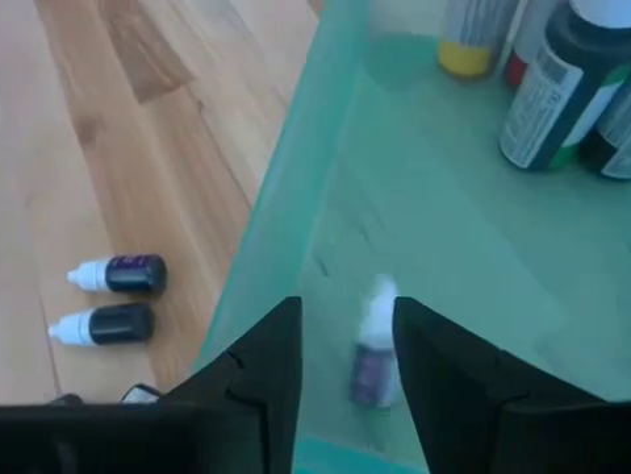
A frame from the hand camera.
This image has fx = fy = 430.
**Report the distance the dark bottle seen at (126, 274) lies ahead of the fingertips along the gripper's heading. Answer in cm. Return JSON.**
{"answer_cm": 8.8}

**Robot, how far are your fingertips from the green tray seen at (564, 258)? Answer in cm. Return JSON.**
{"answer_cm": 13.6}

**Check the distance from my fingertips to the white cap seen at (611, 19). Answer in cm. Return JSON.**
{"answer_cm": 12.8}

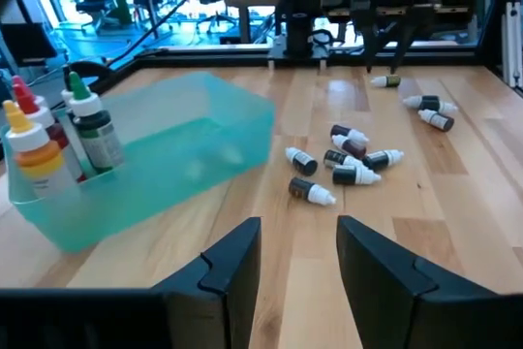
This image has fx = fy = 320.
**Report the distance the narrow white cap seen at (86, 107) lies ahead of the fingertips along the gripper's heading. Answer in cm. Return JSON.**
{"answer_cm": 21.6}

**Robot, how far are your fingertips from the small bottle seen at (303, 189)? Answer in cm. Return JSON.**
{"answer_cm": 19.8}

